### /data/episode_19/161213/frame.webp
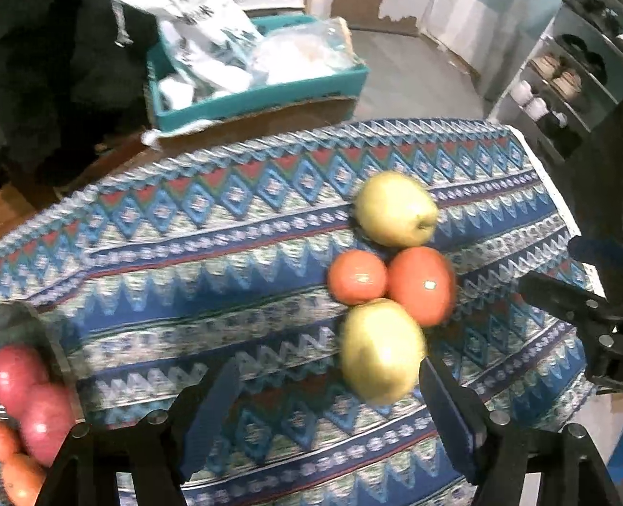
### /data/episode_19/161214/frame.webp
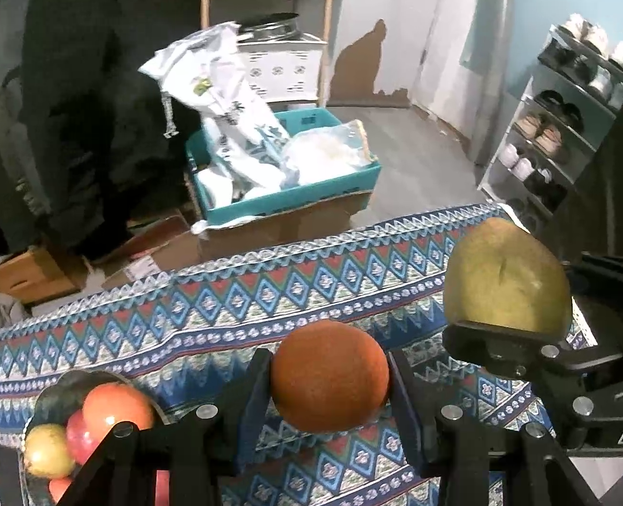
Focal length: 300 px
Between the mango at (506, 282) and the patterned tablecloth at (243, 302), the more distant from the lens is the patterned tablecloth.
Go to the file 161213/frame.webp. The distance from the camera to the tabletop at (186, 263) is 9 inches.
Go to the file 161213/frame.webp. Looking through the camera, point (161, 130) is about 14 inches away.
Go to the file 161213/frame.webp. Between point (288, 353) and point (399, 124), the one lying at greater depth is point (399, 124).
